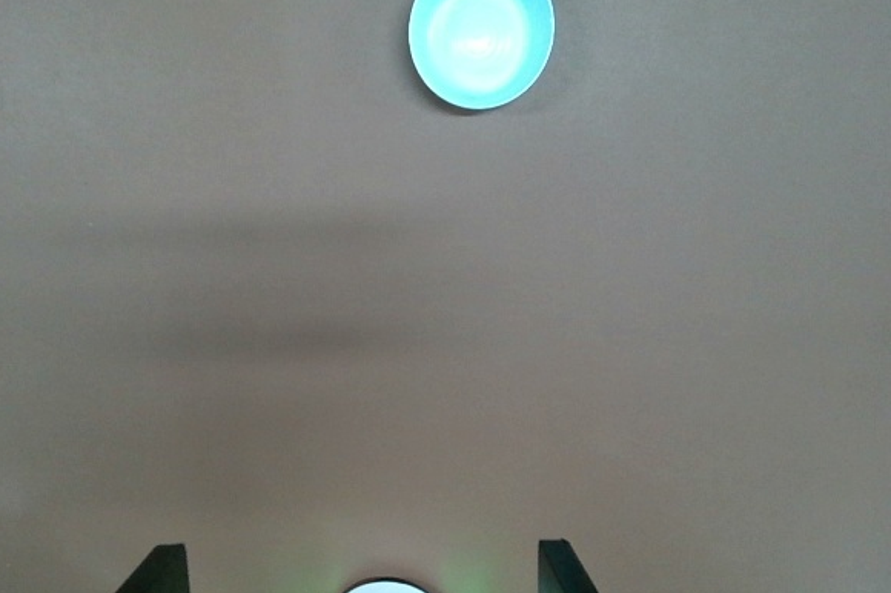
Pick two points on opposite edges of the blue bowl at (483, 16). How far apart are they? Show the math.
Physical span ~ 12.3 cm
Opposite edges: (409, 36), (552, 36)
Span in the image = 552 - 409 = 143 px
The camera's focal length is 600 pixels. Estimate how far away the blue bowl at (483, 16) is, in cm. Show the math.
Depth = focal length * physical span / span in the image = 600 * 12.3 / 143 = 51.6 cm
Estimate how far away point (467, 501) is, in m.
0.69
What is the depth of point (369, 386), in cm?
65.1
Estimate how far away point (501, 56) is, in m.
0.53
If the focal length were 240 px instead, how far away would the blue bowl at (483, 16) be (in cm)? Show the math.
Depth = focal length * physical span / span in the image = 240 * 12.3 / 143 = 20.6 cm
